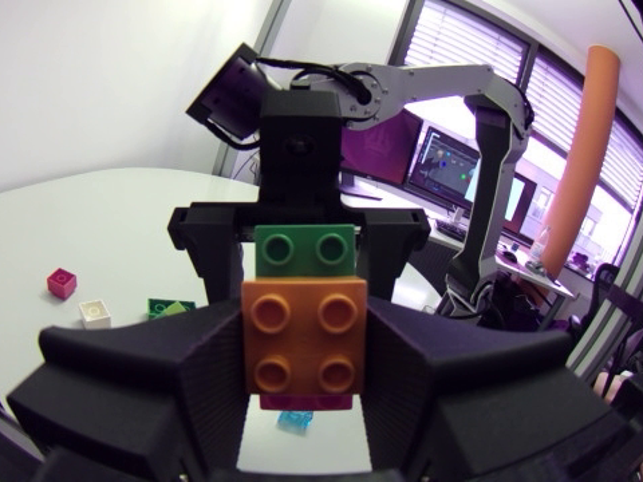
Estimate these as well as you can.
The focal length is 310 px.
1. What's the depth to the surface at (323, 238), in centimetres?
9.2 centimetres
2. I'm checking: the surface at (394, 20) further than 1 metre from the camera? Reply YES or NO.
YES
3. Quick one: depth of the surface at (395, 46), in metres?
1.905 metres
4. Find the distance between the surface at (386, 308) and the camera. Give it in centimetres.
8.4 centimetres
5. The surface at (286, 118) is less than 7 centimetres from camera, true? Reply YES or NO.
NO
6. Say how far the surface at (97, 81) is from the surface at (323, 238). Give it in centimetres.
79.9 centimetres
